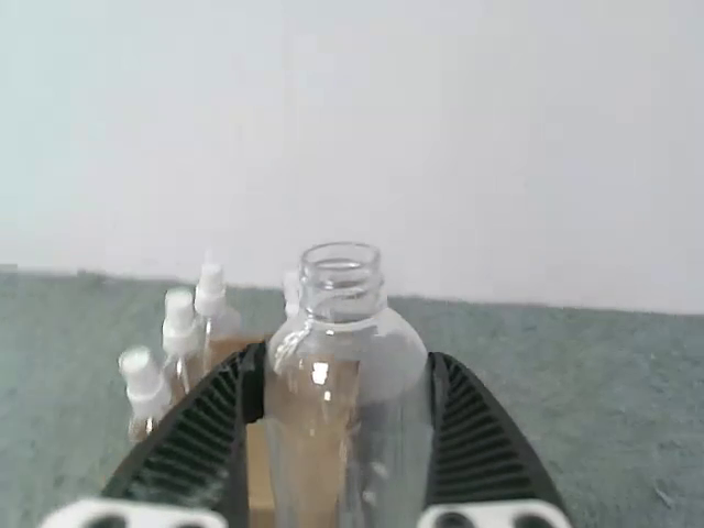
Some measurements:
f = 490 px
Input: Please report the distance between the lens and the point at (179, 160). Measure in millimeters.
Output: 569 mm
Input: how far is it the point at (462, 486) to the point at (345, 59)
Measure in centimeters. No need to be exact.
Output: 46 cm
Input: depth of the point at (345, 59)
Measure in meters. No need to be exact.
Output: 0.48 m
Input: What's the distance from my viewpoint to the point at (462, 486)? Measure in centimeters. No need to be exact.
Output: 9 cm
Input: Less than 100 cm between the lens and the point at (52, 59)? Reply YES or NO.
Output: YES
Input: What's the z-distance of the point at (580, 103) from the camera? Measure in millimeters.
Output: 486 mm
